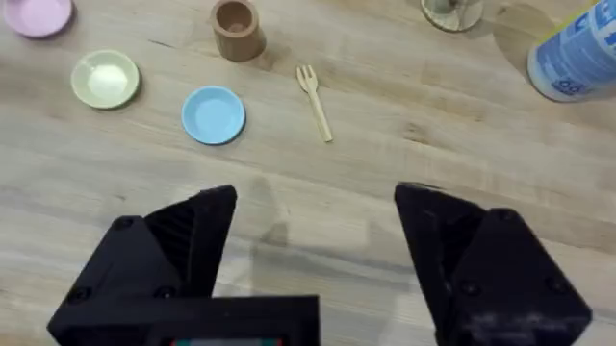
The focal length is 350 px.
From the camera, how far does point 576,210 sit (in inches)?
19.77

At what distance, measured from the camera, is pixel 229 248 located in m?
0.43

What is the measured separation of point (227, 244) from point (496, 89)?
0.45 metres

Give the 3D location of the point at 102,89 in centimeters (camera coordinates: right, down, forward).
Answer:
(-26.6, -9.9, 44.6)

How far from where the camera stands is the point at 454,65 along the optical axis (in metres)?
0.53

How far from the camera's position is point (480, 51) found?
539mm

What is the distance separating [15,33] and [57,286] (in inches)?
12.83

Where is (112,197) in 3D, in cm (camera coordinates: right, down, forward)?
(-24.0, 3.6, 42.3)

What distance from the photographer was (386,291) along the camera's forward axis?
0.44m

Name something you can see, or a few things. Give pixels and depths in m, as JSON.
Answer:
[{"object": "fork", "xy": [312, 87], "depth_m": 0.481}, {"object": "container", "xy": [236, 28], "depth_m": 0.462}]

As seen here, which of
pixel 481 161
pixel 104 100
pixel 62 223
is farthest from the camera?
pixel 481 161

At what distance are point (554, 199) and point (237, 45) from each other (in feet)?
1.60

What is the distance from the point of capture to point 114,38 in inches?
18.34

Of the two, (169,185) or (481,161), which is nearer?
(169,185)

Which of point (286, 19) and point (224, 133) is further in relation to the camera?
point (286, 19)

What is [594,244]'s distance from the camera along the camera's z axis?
494 mm

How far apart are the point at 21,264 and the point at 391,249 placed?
432mm

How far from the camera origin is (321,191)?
45.8 centimetres
